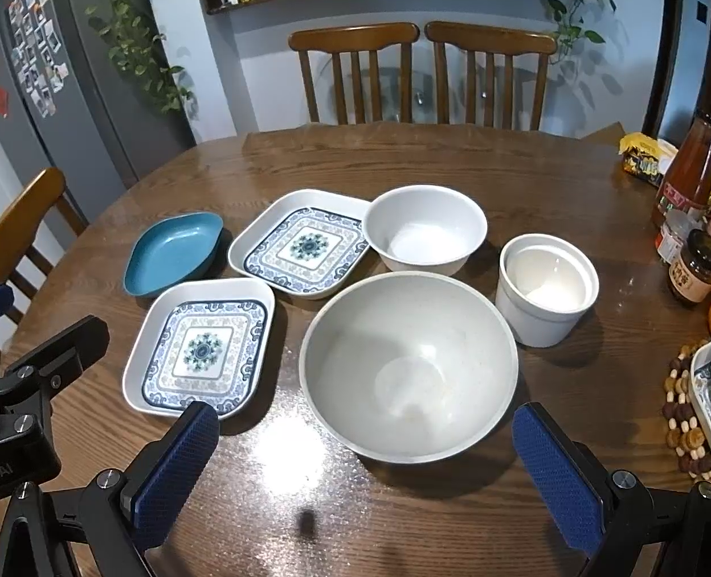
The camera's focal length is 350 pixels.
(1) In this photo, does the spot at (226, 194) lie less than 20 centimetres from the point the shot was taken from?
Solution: no
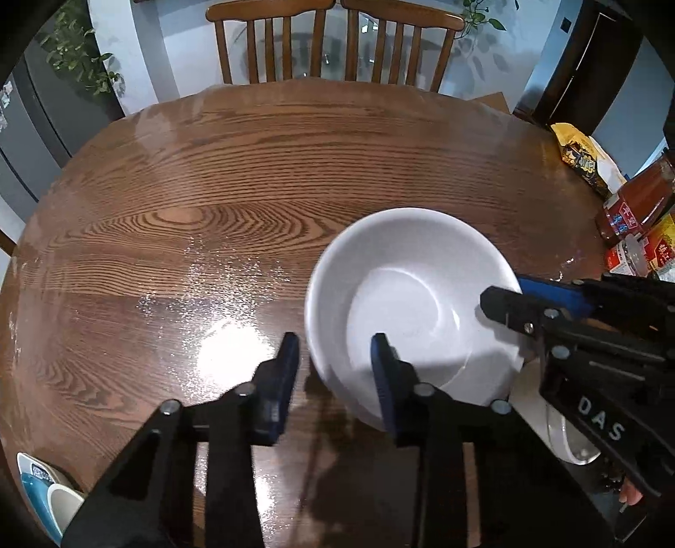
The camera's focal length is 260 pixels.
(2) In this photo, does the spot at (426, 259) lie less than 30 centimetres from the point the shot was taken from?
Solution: yes
